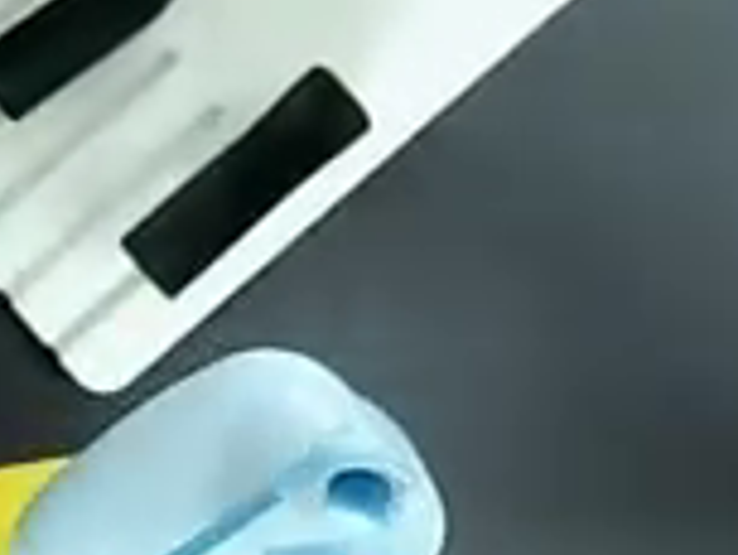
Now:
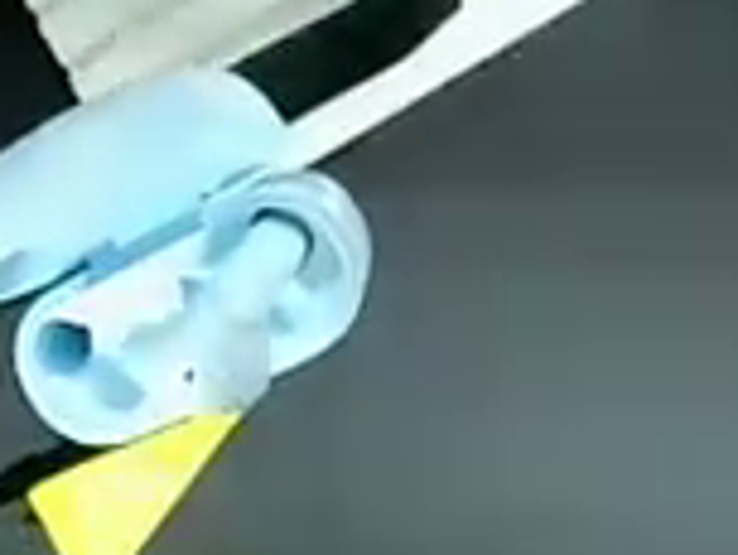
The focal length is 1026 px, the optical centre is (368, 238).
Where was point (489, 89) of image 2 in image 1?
[390, 189]
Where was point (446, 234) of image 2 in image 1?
[373, 340]
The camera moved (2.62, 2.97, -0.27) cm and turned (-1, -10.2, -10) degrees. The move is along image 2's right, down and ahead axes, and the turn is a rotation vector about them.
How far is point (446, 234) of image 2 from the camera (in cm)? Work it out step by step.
Match in image 1: (373, 340)
Lens distortion: small
With the camera's turn undone = (373, 340) rotated by (1, 10.2, 10) degrees = (540, 339)
Shift in y = 339 − 234 = 105 px
Pixels from centre = 339 − 238 = 101 px
Depth = (focal length × move down − pixels from centre × move ahead) ÷ shift = (1026 × 2.97 − 101 × (-0.27)) ÷ 105 = (3047.22 − (-27.27)) ÷ 105 = 3074.49 ÷ 105 = 29.3 cm
